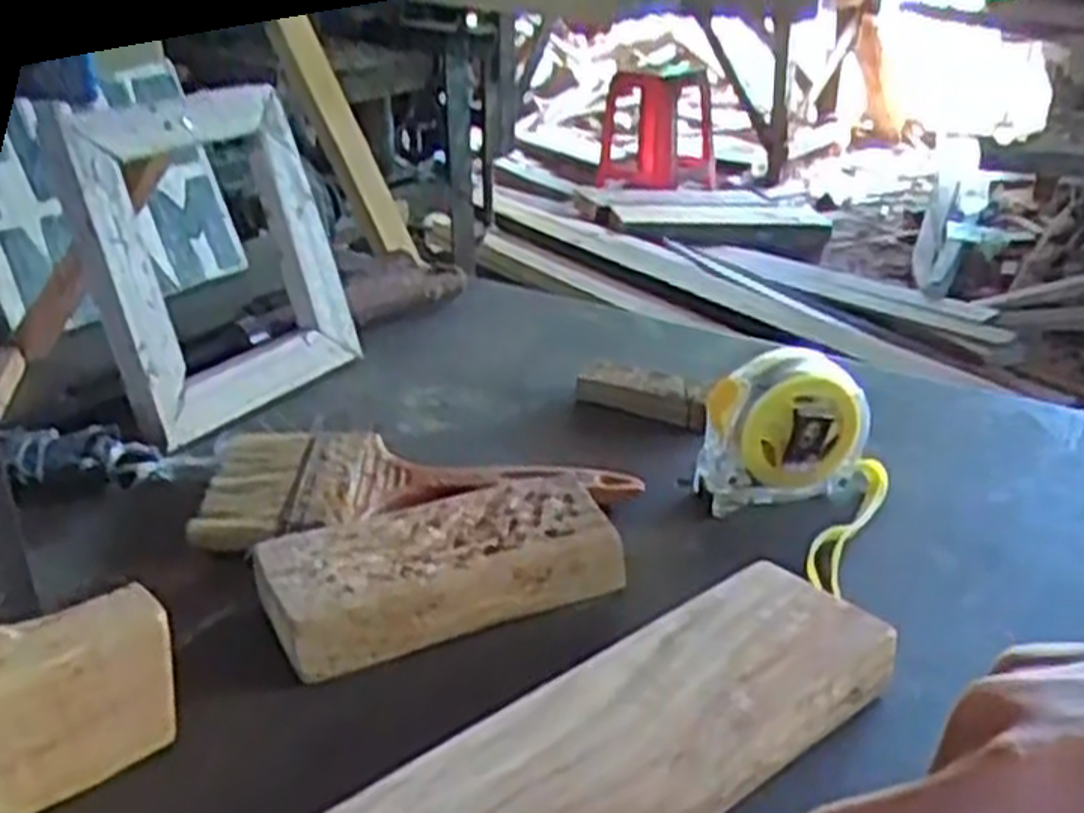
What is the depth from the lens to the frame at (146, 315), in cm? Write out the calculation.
Edges: (56, 102), (174, 450)
Actual size across the line of sight ≈ 18.8 cm
Size in the image = √((174 - 56)² + (450 - 102)²) = 367 px
Focal length ≈ 1110 px
Distance from the camera = focal length · actual size / size in the image = 1110 · 18.8 / 367 = 56.9 cm
